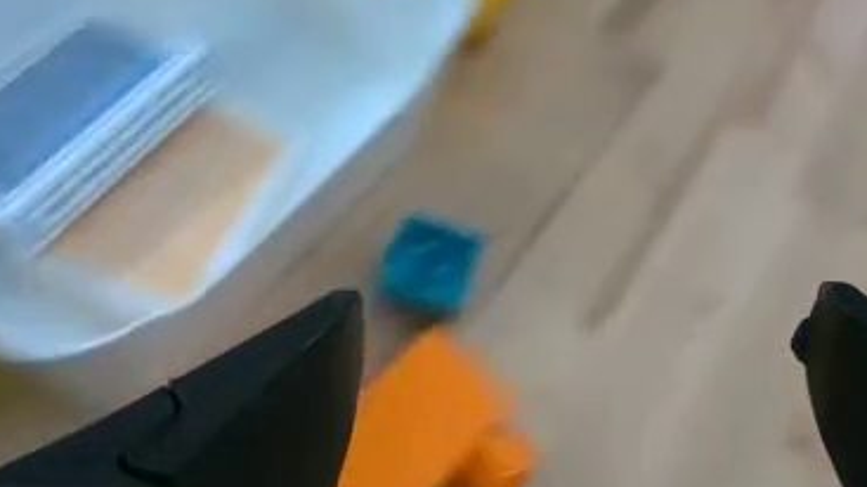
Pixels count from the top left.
### To get the small blue block at 431,256 to the orange block at 438,440, which way does it have to go in the frame: down or up?
(a) down
(b) up
a

### Is the measured width of the small blue block at 431,256 below 0.6 in?
(a) No
(b) Yes
a

